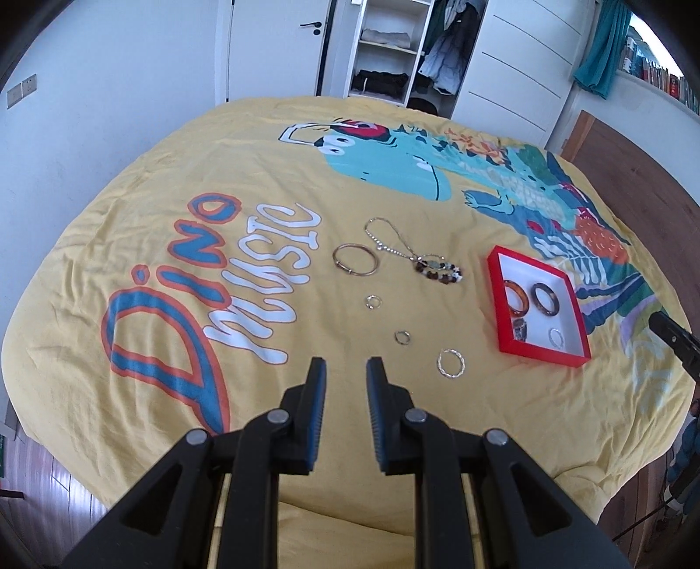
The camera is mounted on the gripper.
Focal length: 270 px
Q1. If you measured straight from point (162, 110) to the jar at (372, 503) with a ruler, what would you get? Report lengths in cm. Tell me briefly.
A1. I can't see the jar here.

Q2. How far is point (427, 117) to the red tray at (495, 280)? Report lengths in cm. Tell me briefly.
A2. About 100.5 centimetres.

